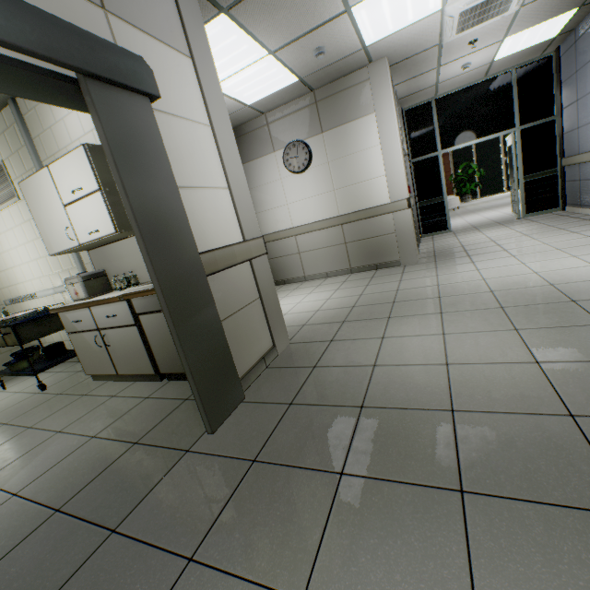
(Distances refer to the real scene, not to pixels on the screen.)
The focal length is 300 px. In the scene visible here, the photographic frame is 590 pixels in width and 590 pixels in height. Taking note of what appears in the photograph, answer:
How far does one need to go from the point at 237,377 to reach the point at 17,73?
2.01 m

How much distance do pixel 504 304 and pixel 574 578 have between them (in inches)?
91.2

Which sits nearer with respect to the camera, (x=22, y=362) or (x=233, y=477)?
(x=233, y=477)

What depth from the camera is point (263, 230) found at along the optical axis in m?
6.32

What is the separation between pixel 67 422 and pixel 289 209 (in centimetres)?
478

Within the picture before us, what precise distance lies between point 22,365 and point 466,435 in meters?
4.92

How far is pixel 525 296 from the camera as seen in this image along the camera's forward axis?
2799 mm

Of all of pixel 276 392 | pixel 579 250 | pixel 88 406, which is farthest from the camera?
pixel 579 250

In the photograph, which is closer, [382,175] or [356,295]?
[356,295]

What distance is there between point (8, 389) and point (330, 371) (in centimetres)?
458

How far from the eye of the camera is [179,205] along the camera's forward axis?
1926 millimetres

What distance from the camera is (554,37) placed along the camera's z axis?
5484 mm

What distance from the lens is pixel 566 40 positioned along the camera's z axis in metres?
5.64

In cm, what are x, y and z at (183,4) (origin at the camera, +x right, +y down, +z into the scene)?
(-86, -226, 230)

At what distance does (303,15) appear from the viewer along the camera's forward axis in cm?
319

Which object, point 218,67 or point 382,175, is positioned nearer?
point 218,67

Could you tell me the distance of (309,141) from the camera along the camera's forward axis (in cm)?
540

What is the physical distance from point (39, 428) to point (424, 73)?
7.76 m

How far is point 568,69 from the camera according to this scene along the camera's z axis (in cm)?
572

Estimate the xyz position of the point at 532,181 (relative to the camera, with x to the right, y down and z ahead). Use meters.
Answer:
(5.55, -2.66, 6.89)

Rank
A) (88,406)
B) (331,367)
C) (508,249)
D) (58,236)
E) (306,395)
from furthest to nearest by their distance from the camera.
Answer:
1. (508,249)
2. (58,236)
3. (88,406)
4. (331,367)
5. (306,395)

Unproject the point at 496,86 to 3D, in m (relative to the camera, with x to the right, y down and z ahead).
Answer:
(4.53, -4.70, 6.64)

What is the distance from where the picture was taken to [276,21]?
10.4 ft
